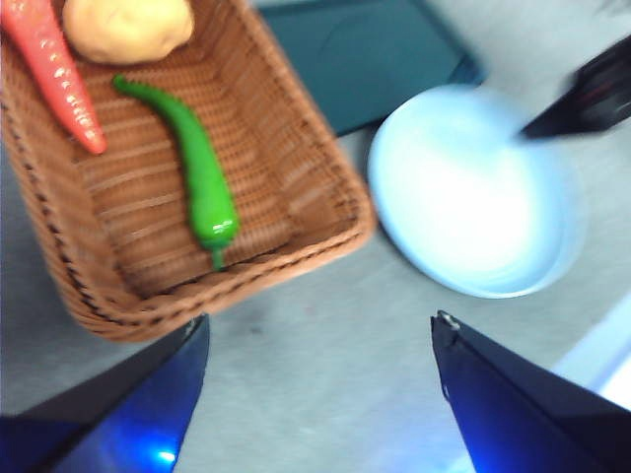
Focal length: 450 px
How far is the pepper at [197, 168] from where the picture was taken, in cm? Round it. about 31 centimeters
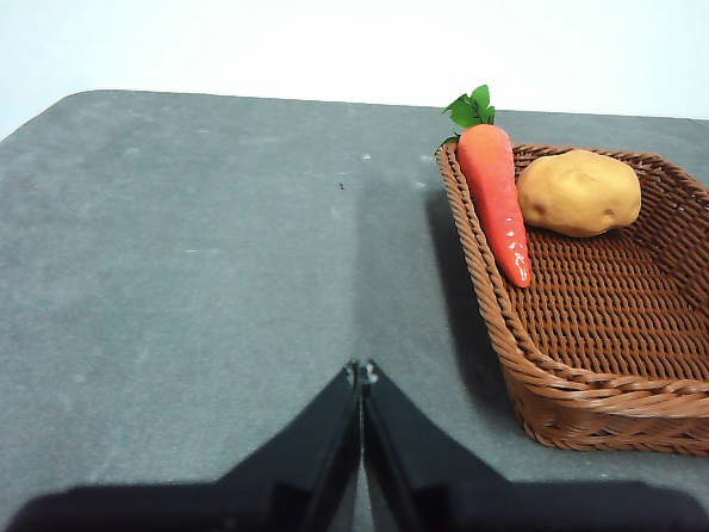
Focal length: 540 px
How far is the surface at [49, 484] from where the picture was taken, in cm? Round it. about 23 centimeters
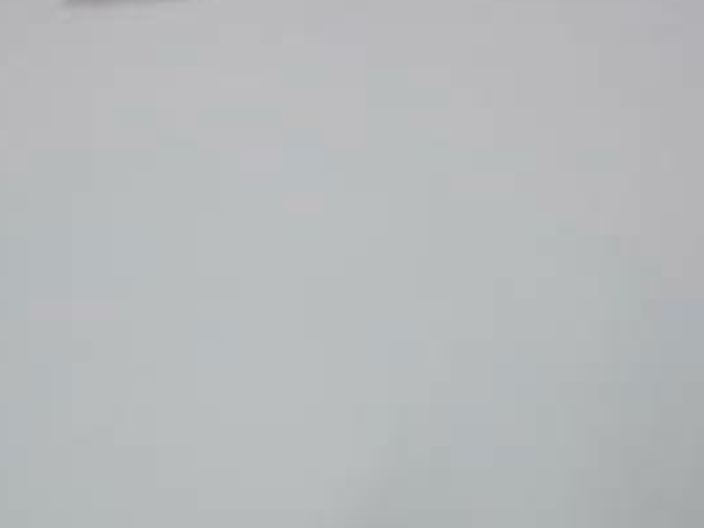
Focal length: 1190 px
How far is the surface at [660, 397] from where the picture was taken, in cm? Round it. about 86 centimeters
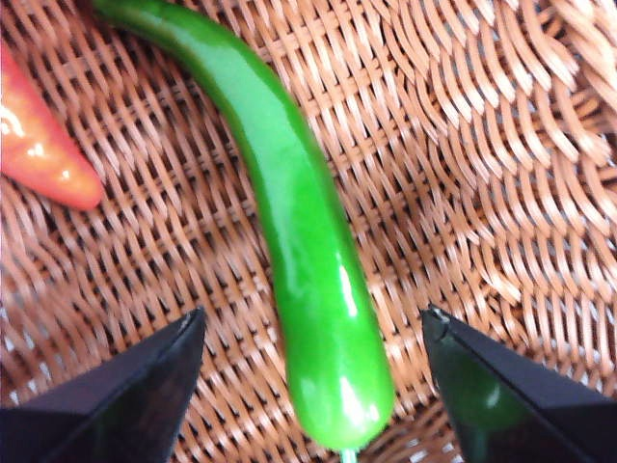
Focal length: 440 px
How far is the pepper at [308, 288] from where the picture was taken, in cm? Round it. about 13 centimeters
